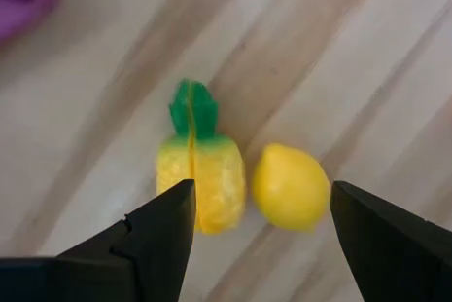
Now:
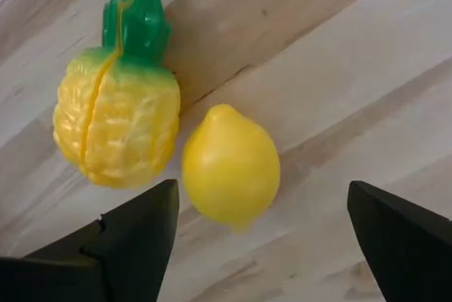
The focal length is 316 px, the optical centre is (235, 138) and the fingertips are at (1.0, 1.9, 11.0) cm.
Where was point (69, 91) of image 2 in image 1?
[168, 173]
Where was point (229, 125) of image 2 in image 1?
[282, 158]
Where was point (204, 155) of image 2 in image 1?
[269, 184]
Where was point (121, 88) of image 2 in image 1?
[210, 158]
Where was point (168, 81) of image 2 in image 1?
[230, 141]
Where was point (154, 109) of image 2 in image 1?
[231, 165]
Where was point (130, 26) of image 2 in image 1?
[199, 113]
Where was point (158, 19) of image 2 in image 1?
[210, 102]
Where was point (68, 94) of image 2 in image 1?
[168, 176]
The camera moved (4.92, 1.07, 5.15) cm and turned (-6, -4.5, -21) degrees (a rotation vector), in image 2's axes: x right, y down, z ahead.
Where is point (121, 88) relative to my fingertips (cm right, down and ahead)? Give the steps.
Match in image 1: (210, 158)
Lens distortion: small
Without the rotation = (210, 158) rotated by (6, 4.5, 21) degrees = (235, 120)
Shift in x = 235 - 121 = 114 px
Pixels from centre = 235 - 235 = 0 px
Depth = (focal length * move right - pixels from centre * move ahead) / shift = (316 * 4.92 - 0 * 5.15) / 114 = (1554.72 - 0) / 114 = 1554.72 / 114 = 13.6 cm
Right of the camera = (x - centre x) * depth / focal length = (121 - 235) * 13.6 / 316 = -4.9 cm
Down from the camera = (y - centre y) * depth / focal length = (88 - 138) * 13.6 / 316 = -2.2 cm
From the fingertips = (right, down, depth) - fingertips = (-4.9, -2.2, 13.6) - (1.0, 1.9, 11.0) = (-5.9, -4.1, 2.6) cm
Between the fingers? no
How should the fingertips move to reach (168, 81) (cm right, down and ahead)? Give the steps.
Match in image 1: (230, 141)
Lens distortion: small
Without the rotation = (230, 141) rotated by (6, 4.5, 21) degrees = (260, 111)
Shift in x = 260 - 168 = 92 px
Pixels from centre = 260 - 235 = 25 px
Depth = (focal length * move right - pixels from centre * move ahead) / shift = (316 * 4.92 - 25 * 5.15) / 92 = (1554.72 - 128.75) / 92 = 1425.97 / 92 = 15.5 cm
Right of the camera = (x - centre x) * depth / focal length = (168 - 235) * 15.5 / 316 = -3.3 cm
Down from the camera = (y - centre y) * depth / focal length = (81 - 138) * 15.5 / 316 = -2.8 cm
From the fingertips = (right, down, depth) - fingertips = (-3.3, -2.8, 15.5) - (1.0, 1.9, 11.0) = (-4.3, -4.7, 4.5) cm
Between the fingers? no
